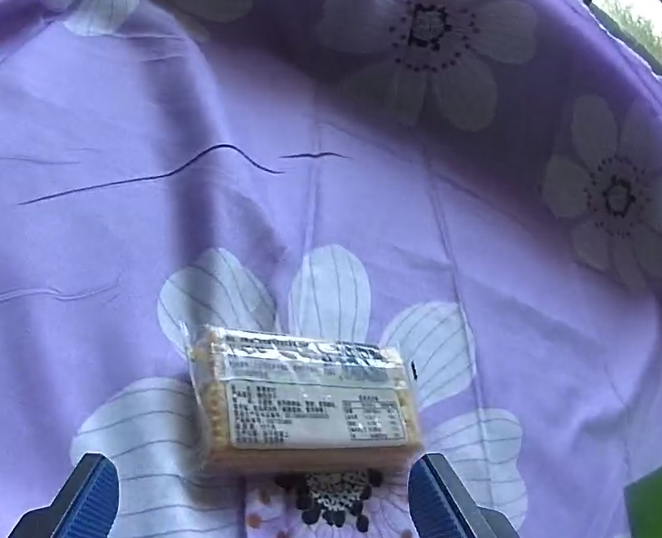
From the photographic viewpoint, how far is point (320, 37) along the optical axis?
453 mm

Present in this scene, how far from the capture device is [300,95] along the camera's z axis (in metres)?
0.40

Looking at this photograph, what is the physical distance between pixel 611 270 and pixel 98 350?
0.51m

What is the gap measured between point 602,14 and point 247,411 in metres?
1.36

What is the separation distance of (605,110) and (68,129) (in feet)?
1.76

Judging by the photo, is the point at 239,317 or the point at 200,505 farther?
the point at 239,317

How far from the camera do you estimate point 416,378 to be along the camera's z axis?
258mm

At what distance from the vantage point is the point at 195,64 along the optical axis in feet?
1.05

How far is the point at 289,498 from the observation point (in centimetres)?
18.1

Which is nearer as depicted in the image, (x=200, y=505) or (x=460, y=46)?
(x=200, y=505)

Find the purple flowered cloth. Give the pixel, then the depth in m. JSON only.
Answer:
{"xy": [107, 180], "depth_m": 0.241}

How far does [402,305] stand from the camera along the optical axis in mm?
287

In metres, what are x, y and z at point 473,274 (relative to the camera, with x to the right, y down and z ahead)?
(0.100, 0.002, 0.343)

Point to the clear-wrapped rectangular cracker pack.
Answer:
(302,404)

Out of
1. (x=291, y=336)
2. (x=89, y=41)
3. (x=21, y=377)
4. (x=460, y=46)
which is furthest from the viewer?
(x=460, y=46)

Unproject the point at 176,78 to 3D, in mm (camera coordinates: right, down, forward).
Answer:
(-99, -131, 309)

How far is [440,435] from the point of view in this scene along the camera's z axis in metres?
0.24

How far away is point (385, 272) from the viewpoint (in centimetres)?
29.9

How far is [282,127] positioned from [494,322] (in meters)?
0.20
